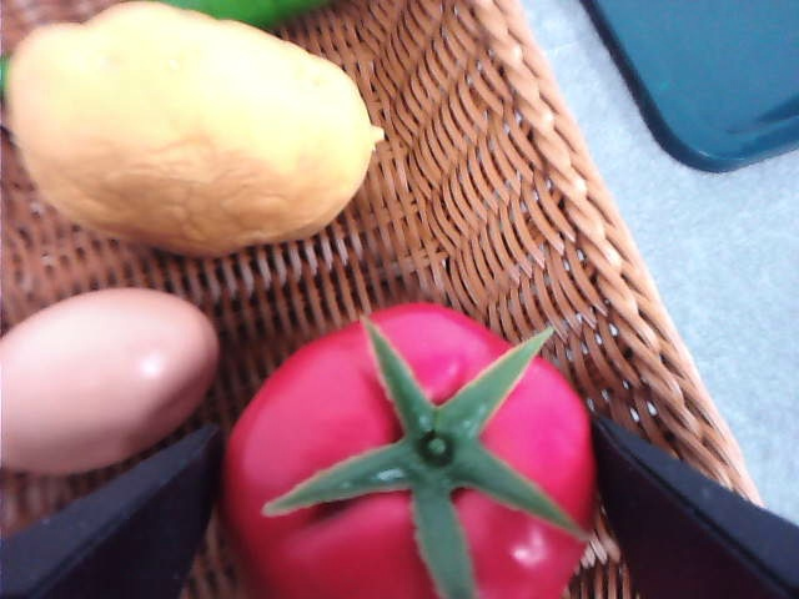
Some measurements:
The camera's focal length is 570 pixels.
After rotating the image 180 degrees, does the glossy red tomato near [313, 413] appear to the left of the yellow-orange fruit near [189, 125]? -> yes
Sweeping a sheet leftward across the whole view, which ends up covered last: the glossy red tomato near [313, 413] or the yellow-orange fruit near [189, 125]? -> the yellow-orange fruit
